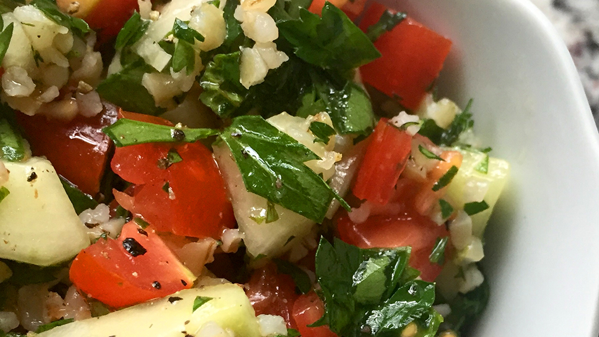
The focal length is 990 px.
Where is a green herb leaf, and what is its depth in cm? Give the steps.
Pixel: (277, 167)
Edge pixels: (232, 124), (325, 211)
Apparent size = √((325 − 232)² + (211 − 124)²) = 127 px
Physical size ≈ 1.7 cm
Distance from the camera = focal length × physical size / apparent size = 990 × 1.7 / 127 = 13.3 cm
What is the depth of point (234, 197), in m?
0.137
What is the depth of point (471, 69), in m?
0.157
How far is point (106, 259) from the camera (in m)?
0.130
